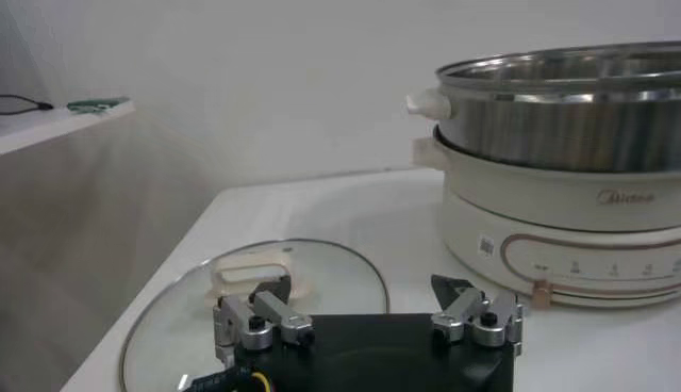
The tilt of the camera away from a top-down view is 65°.
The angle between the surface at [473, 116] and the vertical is 2°.
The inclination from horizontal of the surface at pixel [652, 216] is 86°.
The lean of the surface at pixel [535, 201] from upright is 3°.
